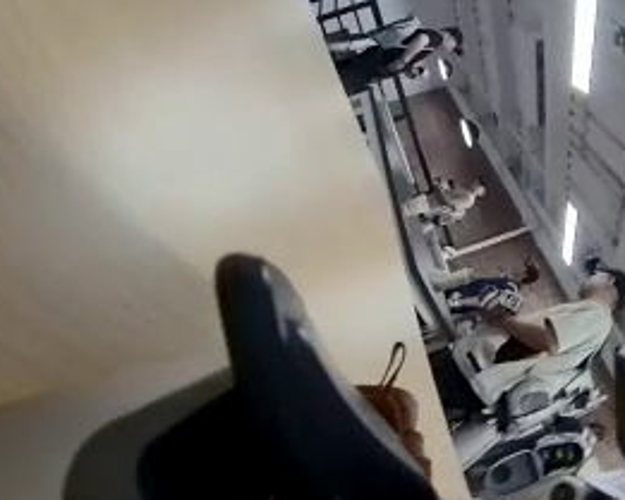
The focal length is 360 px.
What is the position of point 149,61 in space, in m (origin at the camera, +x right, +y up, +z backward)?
(-0.084, 0.085, -0.163)

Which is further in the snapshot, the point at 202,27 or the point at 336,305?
the point at 336,305

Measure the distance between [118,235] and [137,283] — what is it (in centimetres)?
1.8

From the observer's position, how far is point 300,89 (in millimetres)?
418

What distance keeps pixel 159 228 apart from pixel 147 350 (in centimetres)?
4.9

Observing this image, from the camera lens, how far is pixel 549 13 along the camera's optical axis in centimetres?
246.7

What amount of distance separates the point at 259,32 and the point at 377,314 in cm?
34.1

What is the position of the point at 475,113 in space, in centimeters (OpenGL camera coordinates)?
(202.4, 175.2, -402.7)

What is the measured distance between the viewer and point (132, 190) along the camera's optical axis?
14.4 cm

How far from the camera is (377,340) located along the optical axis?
15.89 inches

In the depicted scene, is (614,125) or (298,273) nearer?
(298,273)

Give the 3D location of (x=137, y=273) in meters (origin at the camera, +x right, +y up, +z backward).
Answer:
(-0.064, -0.010, -0.137)

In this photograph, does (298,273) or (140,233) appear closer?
(140,233)

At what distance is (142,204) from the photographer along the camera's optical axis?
0.486 feet

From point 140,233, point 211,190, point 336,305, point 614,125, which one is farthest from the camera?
point 614,125

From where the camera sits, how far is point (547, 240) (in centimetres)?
376.7

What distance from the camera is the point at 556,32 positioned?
2.57 meters

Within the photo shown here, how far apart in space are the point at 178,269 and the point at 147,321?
0.03m

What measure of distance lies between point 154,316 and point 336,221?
0.29 meters

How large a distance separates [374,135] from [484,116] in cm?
336.9

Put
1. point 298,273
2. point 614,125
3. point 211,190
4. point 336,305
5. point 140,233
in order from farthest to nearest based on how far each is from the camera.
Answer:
point 614,125, point 336,305, point 298,273, point 211,190, point 140,233

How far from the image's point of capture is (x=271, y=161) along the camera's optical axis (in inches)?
11.16

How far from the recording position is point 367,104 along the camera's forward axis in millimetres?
1635
